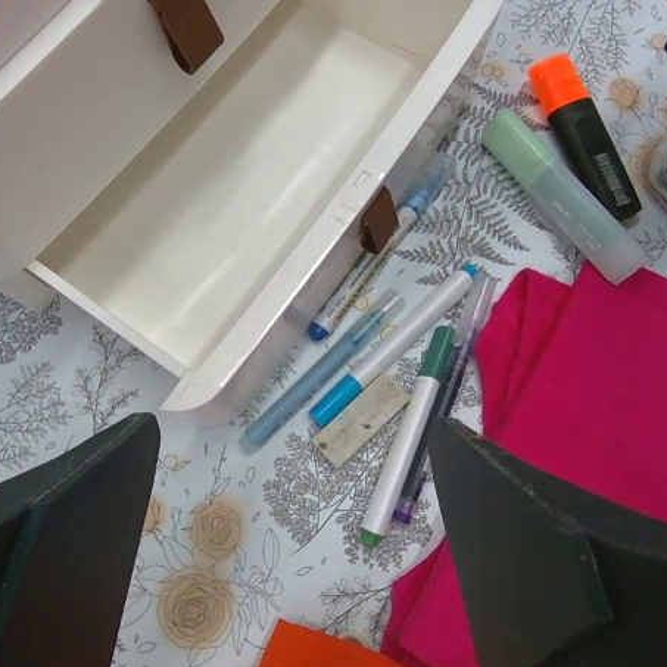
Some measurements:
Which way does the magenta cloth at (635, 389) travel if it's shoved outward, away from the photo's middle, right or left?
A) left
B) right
B
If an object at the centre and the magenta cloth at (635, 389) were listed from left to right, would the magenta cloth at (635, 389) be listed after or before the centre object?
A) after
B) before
A
